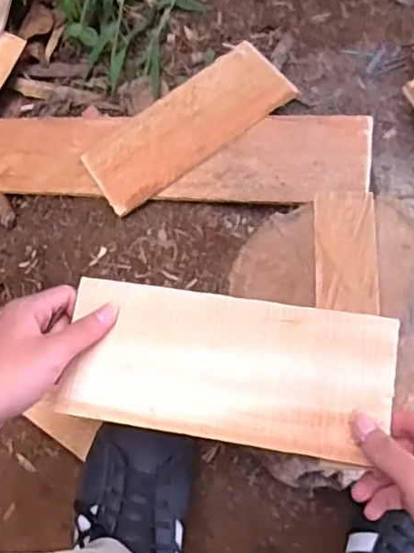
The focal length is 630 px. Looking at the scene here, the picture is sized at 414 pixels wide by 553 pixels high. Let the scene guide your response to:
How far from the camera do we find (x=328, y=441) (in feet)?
1.508

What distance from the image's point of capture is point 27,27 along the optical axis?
883mm

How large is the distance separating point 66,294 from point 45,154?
1.075 ft

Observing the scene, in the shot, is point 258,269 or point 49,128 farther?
point 49,128

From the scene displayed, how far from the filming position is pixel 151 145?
2.356 feet

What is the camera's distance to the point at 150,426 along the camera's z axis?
477 mm

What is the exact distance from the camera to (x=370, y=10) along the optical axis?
74.1cm

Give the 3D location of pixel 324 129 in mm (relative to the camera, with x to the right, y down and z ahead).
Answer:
(124, -156, 670)

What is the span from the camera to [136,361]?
485mm

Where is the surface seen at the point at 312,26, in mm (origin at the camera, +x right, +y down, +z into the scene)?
(125, -296, 738)

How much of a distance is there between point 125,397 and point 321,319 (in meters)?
0.159

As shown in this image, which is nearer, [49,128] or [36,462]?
[36,462]

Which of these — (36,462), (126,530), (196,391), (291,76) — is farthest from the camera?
(291,76)

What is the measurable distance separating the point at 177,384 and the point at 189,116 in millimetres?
358

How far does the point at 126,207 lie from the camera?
699 millimetres

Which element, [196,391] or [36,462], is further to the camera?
[36,462]

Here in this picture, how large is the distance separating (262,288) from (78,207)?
309mm

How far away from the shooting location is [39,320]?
1.567 ft

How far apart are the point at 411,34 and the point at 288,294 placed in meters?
0.421

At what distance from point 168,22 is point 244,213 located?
279 millimetres

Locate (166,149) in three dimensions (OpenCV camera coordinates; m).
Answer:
(-0.046, -0.144, 0.710)

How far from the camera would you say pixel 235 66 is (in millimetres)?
727

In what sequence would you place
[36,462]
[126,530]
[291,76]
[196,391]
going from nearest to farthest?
[196,391] < [126,530] < [36,462] < [291,76]
